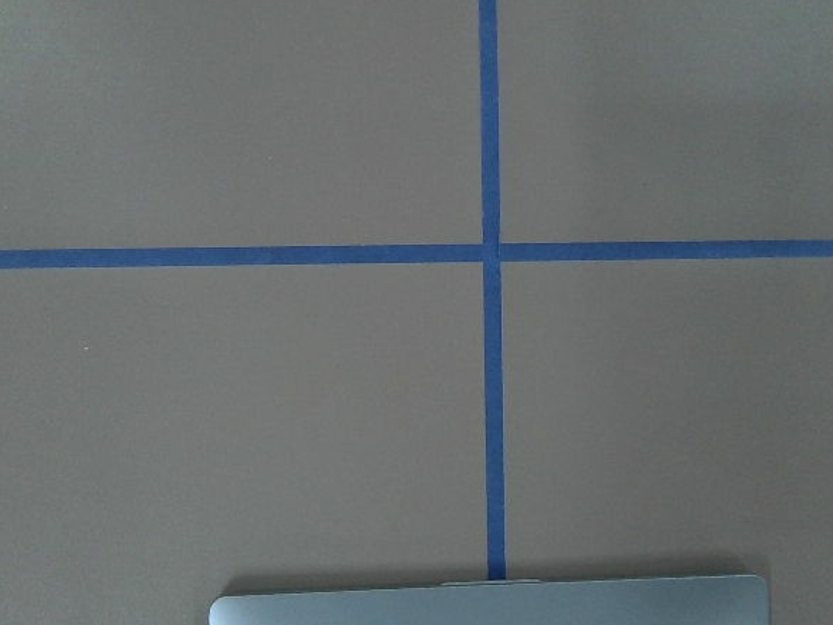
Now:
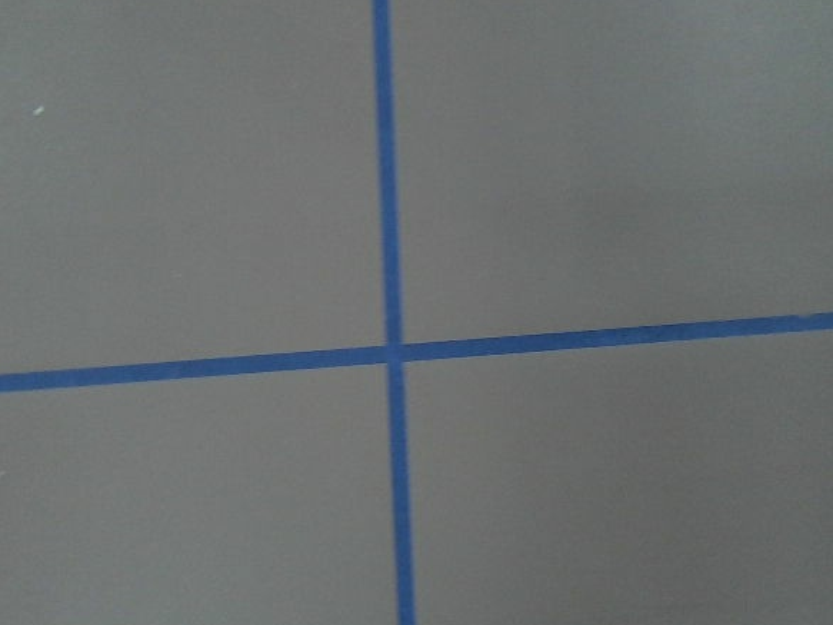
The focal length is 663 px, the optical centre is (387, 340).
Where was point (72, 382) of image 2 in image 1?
[160, 261]
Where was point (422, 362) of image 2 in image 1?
[520, 263]
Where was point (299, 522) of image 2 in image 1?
[385, 418]
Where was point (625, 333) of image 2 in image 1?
[728, 247]
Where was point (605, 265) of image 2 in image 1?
[713, 174]
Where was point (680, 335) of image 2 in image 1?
[784, 252]
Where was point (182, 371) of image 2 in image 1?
[273, 257]
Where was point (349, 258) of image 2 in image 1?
[452, 150]
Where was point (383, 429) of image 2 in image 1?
[476, 329]
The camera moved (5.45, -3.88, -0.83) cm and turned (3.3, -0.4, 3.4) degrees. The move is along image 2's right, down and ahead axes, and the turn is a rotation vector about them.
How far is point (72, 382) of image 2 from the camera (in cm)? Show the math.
In image 1: (160, 261)
Lens distortion: small
Without the rotation = (160, 261) rotated by (-3.3, 0.4, -3.4) degrees = (163, 313)
Disparity in x = 163 − 72 = 91 px
Pixels from centre = 163 − 387 = -224 px
Depth = (focal length × move right − pixels from centre × move ahead) ÷ disparity = (663 × 5.45 − (-224) × (-0.83)) ÷ 91 = (3613.35 − 185.92) ÷ 91 = 3427.43 ÷ 91 = 37.7 cm
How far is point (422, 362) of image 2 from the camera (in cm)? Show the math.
In image 1: (520, 263)
Lens distortion: small
Without the rotation = (520, 263) rotated by (-3.3, 0.4, -3.4) degrees = (520, 294)
Disparity in x = 520 − 422 = 98 px
Pixels from centre = 520 − 387 = 133 px
Depth = (focal length × move right − pixels from centre × move ahead) ÷ disparity = (663 × 5.45 − 133 × (-0.83)) ÷ 98 = (3613.35 − (-110.39)) ÷ 98 = 3723.74 ÷ 98 = 38.0 cm
